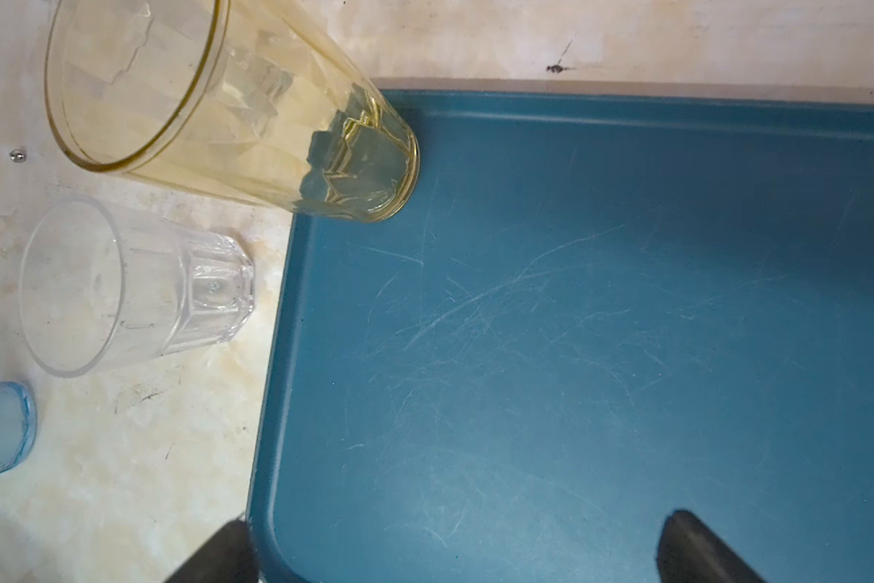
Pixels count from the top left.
Taken left-right from the claw, the teal-blue tray at (758, 338) is located 124 millimetres right.
Ignoring sideways offset, the teal-blue tray at (758, 338) is ahead of the fingertips along the tool axis by 108 millimetres.
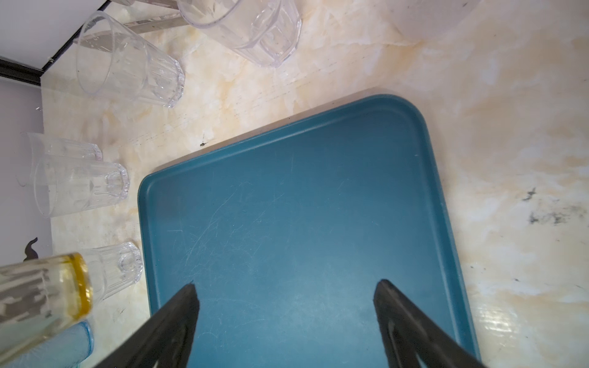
Taken left-right from the claw, the teal tray at (302, 207) is located 14 millimetres right.
Ignoring sideways offset, the teal tray at (302, 207) is ahead of the fingertips along the tool axis by 116 millimetres.
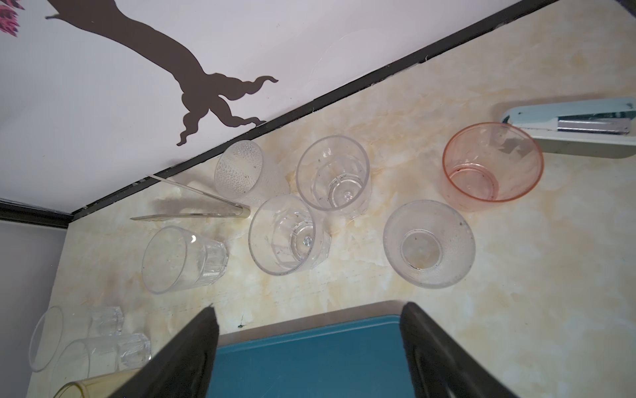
Taken left-right from the claw, the pale stapler at (567, 124) is located 267 millimetres right.
Ignoring sideways offset, the pale stapler at (567, 124) is ahead of the fingertips along the tool axis by 177 millimetres.
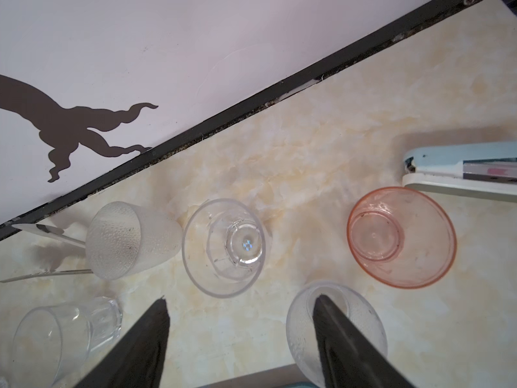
Taken left-right from the claw, the stapler at (476, 171) is located 222 millimetres right.
Ignoring sideways offset, the stapler at (476, 171) is ahead of the fingertips along the tool axis by 130 millimetres.
